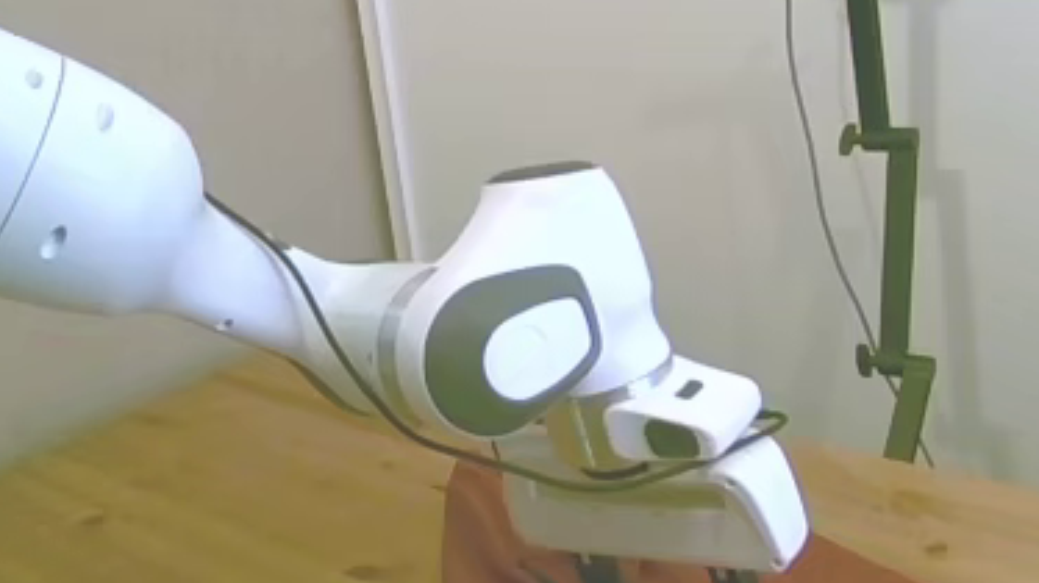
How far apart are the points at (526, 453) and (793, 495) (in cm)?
17.1
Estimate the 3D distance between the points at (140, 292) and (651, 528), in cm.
35.0
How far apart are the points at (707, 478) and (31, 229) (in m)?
0.391
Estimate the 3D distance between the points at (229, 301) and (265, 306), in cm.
2.4
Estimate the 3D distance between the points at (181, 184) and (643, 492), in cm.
34.8
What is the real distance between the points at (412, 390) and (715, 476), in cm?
18.0
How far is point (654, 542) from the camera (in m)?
0.673
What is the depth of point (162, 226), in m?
0.479
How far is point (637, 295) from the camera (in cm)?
63.6
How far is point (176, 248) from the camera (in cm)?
49.5
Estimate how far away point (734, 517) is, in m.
0.629
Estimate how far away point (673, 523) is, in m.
0.659
